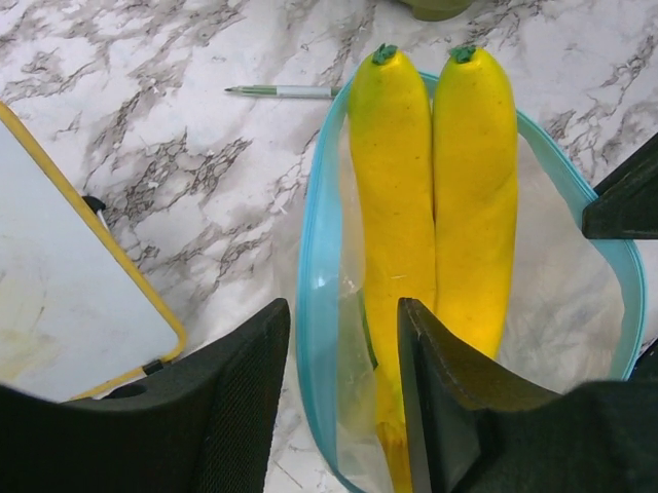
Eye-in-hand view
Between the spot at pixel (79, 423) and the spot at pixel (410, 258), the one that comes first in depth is the spot at pixel (79, 423).
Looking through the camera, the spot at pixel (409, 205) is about 16.1 centimetres away.
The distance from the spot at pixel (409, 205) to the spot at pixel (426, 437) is 8.3 centimetres.
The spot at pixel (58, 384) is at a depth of 32.9 centimetres.
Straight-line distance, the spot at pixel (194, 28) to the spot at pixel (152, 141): 11.3 centimetres.
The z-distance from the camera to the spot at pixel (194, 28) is 41.7 centimetres.
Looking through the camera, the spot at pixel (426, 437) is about 10.4 centimetres away.
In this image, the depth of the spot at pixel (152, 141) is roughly 40.0 centimetres.
